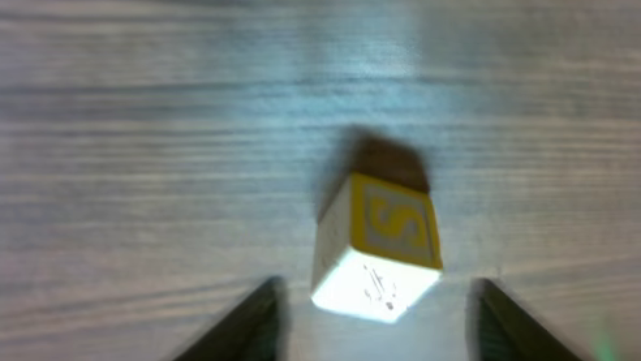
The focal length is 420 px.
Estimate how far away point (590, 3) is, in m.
0.099
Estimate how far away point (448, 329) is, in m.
0.210
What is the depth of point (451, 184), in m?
0.138
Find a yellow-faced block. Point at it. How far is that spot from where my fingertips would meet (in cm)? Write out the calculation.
Where the fingertips would meet: pixel (375, 301), depth ≈ 9.5 cm
Yellow-faced block: pixel (378, 252), depth ≈ 11.3 cm
Forward = object depth - fingertip depth = 11.3 - 9.5 = 1.8 cm
Right of the fingertips ≈ 0.1 cm
Down from the fingertips ≈ -0.6 cm
Total distance = √(forward² + right² + down²) = √(1.8² + 0.1² + (-0.6)²) = 1.9 cm
